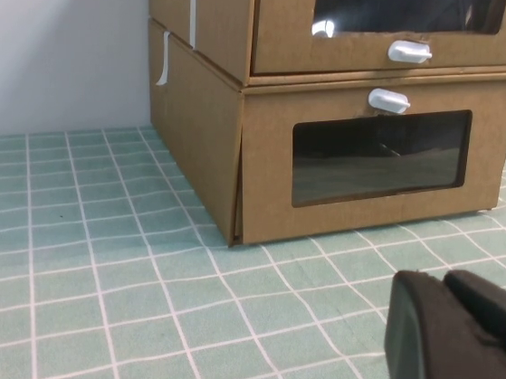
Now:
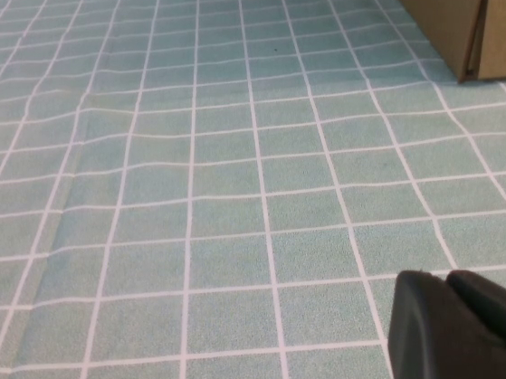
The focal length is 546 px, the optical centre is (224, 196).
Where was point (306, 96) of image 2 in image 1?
[89, 265]
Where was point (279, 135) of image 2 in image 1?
[58, 310]
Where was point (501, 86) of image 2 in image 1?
[263, 249]
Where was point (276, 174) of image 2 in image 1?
[51, 355]
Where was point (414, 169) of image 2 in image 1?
[188, 337]
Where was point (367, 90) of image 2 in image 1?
[149, 256]
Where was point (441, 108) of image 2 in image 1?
[214, 272]
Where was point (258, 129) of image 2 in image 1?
[36, 305]
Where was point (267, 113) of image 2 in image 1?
[47, 286]
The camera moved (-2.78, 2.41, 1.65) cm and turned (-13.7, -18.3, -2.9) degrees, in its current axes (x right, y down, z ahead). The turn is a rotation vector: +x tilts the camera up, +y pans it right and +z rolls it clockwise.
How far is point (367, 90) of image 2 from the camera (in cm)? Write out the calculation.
In image 1: (149, 256)
Lens distortion: small
With the camera's turn undone = (149, 256) rotated by (13.7, 18.3, 2.9) degrees = (326, 124)
Disparity in x = 326 - 367 = -41 px
Pixels from centre = 326 - 224 = 102 px
Depth = (focal length · move right - pixels from centre · move ahead) / disparity = (546 · (-2.78) - 102 · 1.65) / (-41) = (-1517.88 - 168.3) / (-41) = -1686.18 / (-41) = 41.1 cm
